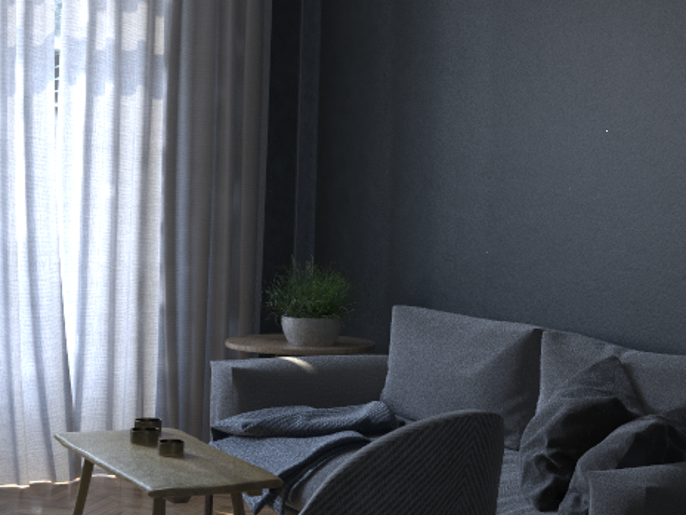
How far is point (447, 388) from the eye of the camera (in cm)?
427

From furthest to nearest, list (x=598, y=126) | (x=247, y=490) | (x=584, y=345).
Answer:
(x=598, y=126) → (x=584, y=345) → (x=247, y=490)

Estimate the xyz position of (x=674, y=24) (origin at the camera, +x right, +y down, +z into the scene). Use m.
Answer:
(1.01, -0.71, 3.90)

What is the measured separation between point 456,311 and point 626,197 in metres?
1.05

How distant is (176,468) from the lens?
3.04m

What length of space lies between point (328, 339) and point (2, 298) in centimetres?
132

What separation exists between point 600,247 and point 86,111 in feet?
7.59

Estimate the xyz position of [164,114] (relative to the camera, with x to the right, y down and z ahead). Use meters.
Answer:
(-0.76, -0.61, 5.62)

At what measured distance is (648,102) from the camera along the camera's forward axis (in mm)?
4007

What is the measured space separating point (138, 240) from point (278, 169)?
82 cm

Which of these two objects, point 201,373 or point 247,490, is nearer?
point 247,490

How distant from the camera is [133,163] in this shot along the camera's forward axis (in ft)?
18.3

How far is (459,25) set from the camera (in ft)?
16.2

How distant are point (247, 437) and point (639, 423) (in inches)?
63.5

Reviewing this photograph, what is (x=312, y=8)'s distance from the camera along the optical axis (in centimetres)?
601

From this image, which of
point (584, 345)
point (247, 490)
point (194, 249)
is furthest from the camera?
point (194, 249)

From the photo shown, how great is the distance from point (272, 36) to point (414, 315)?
1953 mm

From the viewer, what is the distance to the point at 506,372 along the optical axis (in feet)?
13.4

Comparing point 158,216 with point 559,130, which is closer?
point 559,130

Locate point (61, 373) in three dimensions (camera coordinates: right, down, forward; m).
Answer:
(-1.14, 0.47, 5.42)

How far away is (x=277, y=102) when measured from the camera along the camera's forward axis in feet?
19.9

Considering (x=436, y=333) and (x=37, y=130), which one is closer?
(x=436, y=333)

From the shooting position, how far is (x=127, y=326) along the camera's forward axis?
558cm
